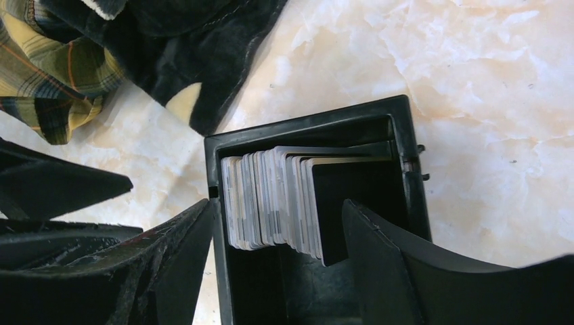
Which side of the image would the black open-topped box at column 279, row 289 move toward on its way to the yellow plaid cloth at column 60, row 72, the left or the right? Left
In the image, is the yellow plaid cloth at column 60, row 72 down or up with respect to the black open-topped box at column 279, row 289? Up
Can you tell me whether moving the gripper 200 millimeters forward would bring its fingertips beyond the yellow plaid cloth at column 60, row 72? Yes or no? Yes
